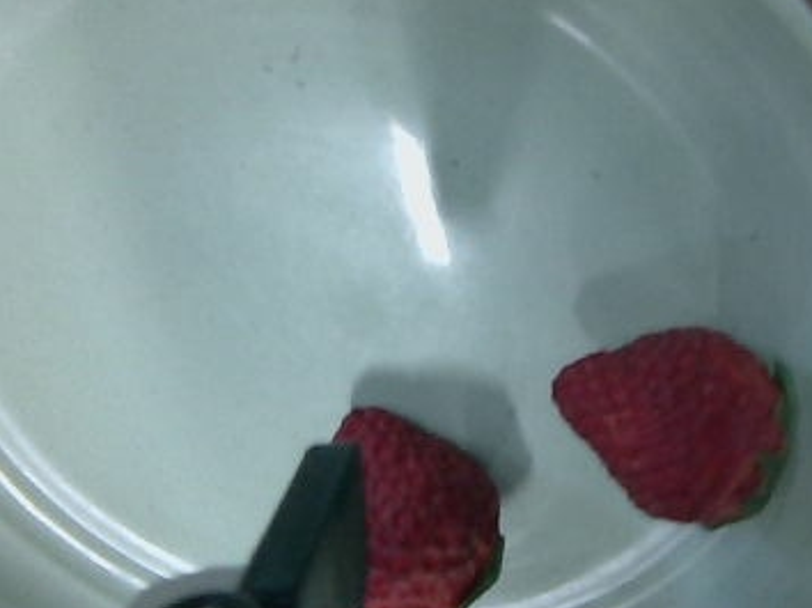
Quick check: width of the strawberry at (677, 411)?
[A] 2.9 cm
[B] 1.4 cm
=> A
